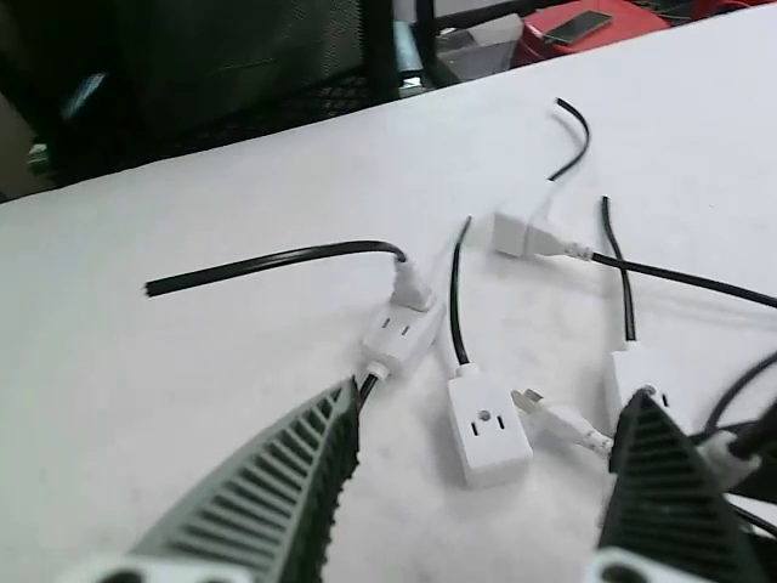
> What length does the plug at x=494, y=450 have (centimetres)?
about 6.1 cm
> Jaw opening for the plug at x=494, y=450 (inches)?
about 1.2 in
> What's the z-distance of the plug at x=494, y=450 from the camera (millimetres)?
about 250 mm
